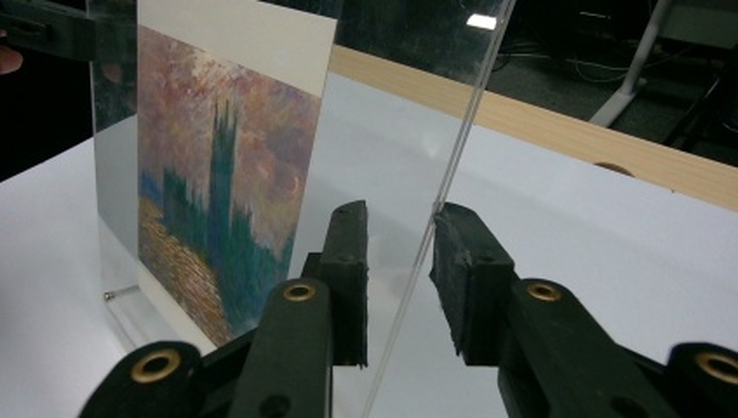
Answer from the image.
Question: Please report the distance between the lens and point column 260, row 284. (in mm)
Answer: Roughly 149mm from the viewpoint.

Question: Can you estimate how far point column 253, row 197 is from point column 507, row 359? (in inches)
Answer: Best guess: 4.1in.

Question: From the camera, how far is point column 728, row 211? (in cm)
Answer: Approximately 31.6cm.

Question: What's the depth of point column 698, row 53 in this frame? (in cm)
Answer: Approximately 155.9cm.

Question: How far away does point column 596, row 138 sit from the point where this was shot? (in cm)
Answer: I'd estimate 43.4cm.

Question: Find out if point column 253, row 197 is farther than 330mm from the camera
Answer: No

